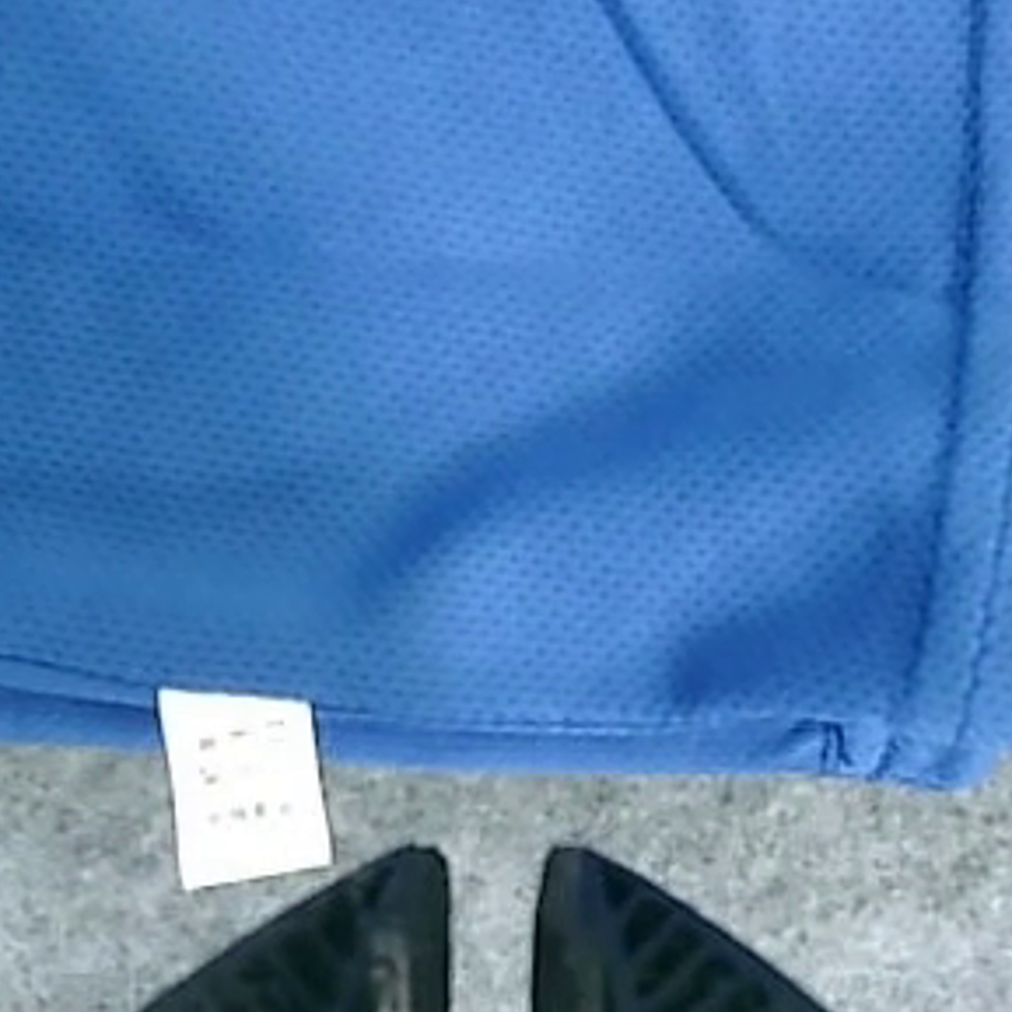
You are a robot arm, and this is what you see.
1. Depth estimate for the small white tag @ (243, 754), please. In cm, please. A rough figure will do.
about 16 cm
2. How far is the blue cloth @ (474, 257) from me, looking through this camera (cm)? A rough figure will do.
about 16 cm
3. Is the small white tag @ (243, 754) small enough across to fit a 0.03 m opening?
yes
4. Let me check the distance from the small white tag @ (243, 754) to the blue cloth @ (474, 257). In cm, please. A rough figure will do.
about 6 cm
